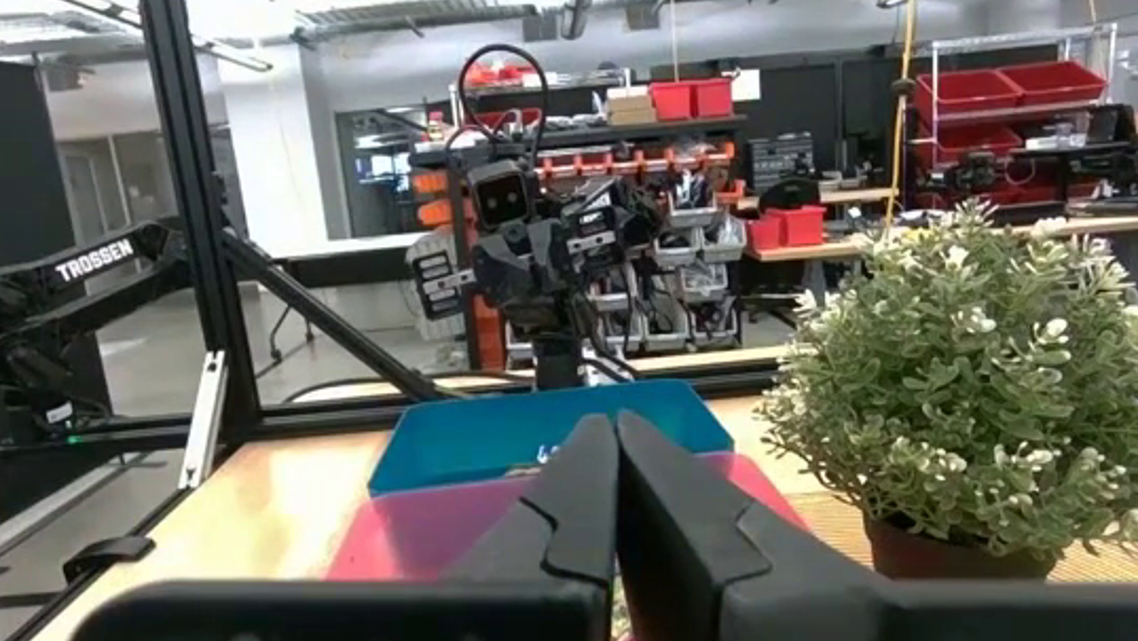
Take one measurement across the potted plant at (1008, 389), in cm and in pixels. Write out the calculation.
Physical size ≈ 14.6 cm
Opposite edges: (865, 513), (1131, 284)
Size in the image = √((1131 − 865)² + (513 − 284)²) = 351 px
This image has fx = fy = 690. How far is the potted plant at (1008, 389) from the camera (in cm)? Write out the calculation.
Depth = focal length × physical size / size in the image = 690 × 14.6 / 351 = 28.7 cm
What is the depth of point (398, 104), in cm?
454.2
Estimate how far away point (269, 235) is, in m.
4.566
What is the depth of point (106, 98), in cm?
421.5
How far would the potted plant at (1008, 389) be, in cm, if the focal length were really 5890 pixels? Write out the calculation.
Depth = focal length × physical size / size in the image = 5890 × 14.6 / 351 = 245.0 cm
